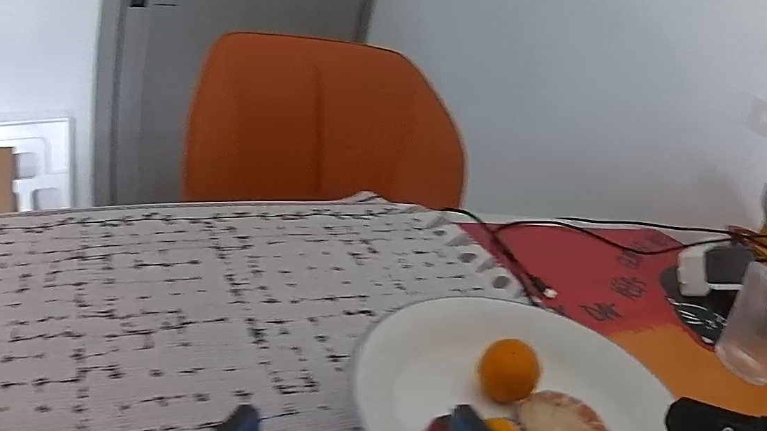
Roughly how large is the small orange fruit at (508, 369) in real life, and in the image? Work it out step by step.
True size ≈ 3.7 cm
Endpoints: (501, 339), (516, 400)
Size in pixels = √((516 − 501)² + (400 − 339)²) = 63 px
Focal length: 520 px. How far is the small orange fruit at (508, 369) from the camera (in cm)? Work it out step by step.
Depth = focal length × true size / size in pixels = 520 × 3.7 / 63 = 30.5 cm
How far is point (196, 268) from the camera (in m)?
0.37
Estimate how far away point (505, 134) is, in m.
1.13
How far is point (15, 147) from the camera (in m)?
1.29
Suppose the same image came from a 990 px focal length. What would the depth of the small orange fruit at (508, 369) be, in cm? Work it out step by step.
Depth = focal length × true size / size in pixels = 990 × 3.7 / 63 = 58.1 cm
